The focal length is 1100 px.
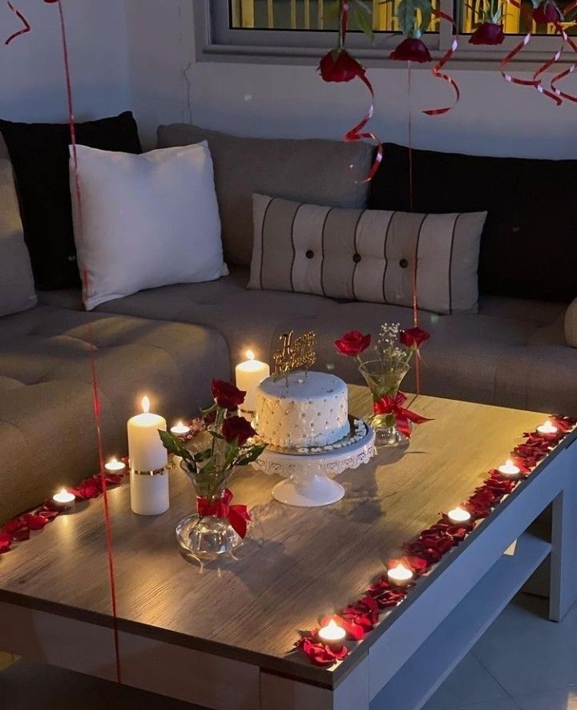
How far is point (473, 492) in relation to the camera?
6.48ft

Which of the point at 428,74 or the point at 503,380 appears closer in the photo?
the point at 503,380

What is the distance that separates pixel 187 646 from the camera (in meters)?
1.52

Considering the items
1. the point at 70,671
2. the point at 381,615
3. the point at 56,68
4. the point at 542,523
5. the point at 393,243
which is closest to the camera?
the point at 381,615

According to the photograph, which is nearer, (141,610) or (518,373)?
(141,610)

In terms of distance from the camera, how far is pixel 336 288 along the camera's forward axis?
3.09 metres

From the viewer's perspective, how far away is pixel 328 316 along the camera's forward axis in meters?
2.94

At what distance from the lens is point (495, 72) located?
3.26 m

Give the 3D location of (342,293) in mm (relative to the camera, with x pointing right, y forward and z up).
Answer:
(152, 3094, 172)

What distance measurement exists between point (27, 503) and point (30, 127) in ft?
4.56

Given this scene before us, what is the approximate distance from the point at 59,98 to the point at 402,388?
5.37 ft

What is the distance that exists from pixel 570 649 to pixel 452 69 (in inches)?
71.8

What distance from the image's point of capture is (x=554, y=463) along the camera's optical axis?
7.09 feet

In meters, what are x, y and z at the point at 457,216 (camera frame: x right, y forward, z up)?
(0.45, 2.95, 0.37)

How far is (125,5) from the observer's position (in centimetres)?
380

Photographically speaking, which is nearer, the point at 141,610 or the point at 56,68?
the point at 141,610

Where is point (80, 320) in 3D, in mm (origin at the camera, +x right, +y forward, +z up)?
(-549, 2910, 92)

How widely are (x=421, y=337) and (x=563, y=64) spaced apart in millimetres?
1271

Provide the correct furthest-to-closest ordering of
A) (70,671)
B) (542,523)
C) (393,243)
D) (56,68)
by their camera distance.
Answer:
(56,68)
(393,243)
(542,523)
(70,671)

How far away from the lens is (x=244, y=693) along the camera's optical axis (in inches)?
59.0

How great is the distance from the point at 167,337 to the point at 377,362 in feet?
1.78

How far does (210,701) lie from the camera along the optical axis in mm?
1531

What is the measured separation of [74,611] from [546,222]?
1.79 m
